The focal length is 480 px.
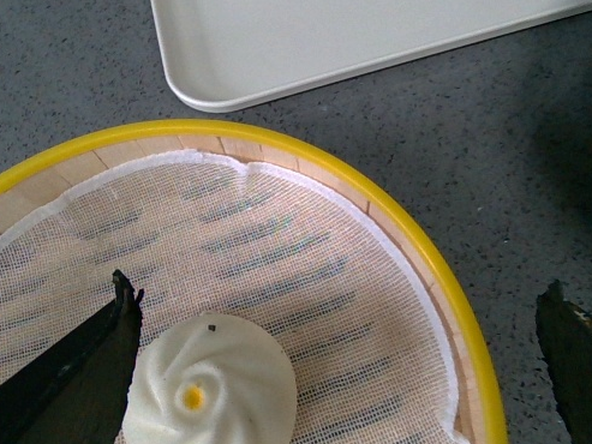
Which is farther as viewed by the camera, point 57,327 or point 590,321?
point 57,327

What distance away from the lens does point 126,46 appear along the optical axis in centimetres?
29.8

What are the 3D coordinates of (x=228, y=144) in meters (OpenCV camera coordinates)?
(-0.027, -0.031, 0.188)

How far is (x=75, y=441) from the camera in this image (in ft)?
0.248

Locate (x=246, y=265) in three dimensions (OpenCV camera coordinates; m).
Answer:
(-0.020, 0.018, 0.195)

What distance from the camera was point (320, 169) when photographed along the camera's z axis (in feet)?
0.579

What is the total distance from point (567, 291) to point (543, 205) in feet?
0.138

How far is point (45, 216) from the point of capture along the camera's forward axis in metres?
0.196

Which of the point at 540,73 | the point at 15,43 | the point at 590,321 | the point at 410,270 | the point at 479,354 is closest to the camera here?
the point at 590,321

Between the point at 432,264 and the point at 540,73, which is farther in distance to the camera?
the point at 540,73

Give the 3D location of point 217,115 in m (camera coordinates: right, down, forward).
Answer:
(-0.043, -0.059, 0.263)

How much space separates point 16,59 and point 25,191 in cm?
16.8

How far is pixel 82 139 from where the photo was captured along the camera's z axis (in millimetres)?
186

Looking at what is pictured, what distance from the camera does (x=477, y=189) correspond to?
0.234 m

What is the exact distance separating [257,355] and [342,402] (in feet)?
0.129

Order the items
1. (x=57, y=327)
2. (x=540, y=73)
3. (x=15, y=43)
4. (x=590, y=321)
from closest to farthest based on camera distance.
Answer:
(x=590, y=321), (x=57, y=327), (x=540, y=73), (x=15, y=43)

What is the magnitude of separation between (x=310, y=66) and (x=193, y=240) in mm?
130

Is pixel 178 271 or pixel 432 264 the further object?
pixel 178 271

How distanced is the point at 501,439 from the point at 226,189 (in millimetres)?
133

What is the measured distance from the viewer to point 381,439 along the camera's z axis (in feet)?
0.541

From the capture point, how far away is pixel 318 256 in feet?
0.630

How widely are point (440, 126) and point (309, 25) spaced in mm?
105

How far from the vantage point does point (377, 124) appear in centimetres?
25.4
